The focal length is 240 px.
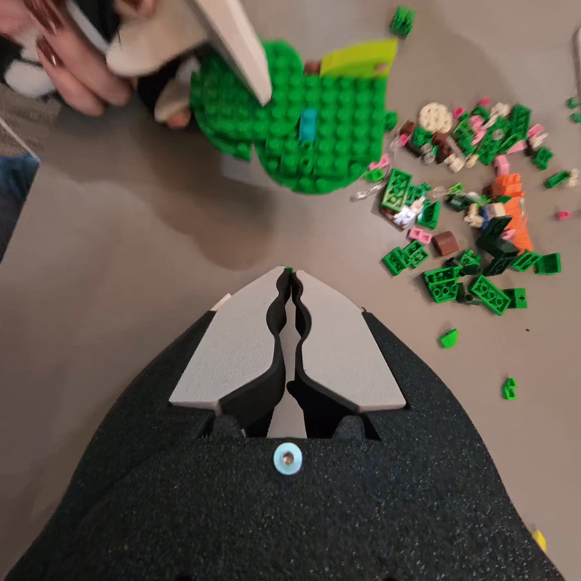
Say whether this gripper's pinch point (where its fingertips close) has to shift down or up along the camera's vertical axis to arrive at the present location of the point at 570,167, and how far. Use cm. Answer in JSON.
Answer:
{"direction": "up", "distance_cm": 10.4}

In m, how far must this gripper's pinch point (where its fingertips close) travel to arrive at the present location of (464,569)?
0.121

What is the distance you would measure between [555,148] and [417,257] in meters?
0.188

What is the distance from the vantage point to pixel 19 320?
14.1cm

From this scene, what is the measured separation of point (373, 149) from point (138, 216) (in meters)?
0.147

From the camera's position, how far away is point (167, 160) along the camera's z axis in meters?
0.167

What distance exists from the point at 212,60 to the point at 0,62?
0.111m

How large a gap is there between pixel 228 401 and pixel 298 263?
0.400 ft

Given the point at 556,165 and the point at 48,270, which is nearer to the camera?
the point at 48,270

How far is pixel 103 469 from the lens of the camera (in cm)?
5.1

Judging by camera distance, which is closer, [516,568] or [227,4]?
[516,568]

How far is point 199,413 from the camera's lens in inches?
2.41

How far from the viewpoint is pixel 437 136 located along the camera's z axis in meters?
0.195

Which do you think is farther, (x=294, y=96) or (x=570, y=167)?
(x=570, y=167)

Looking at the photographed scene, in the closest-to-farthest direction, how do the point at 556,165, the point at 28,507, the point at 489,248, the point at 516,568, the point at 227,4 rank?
the point at 516,568, the point at 227,4, the point at 28,507, the point at 489,248, the point at 556,165

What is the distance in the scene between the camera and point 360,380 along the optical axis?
2.73 inches

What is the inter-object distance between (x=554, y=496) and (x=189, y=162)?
362mm

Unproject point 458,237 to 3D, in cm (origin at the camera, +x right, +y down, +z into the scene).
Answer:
(13.6, -4.3, 19.8)

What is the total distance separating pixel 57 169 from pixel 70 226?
39 millimetres

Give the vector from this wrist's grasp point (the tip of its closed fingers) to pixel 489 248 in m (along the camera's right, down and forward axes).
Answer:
(0.152, -0.022, 0.043)

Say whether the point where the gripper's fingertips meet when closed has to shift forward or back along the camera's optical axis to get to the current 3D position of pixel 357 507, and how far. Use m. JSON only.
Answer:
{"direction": "back", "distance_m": 0.100}

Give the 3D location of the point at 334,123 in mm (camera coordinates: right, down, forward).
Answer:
(22, -81, 119)

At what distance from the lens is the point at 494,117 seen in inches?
8.21

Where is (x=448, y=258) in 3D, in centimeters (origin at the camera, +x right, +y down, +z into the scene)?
(12.5, -2.5, 19.4)

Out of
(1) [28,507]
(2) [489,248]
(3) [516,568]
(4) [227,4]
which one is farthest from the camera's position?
(2) [489,248]

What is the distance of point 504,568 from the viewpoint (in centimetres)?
3.7

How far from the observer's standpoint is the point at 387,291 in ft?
0.597
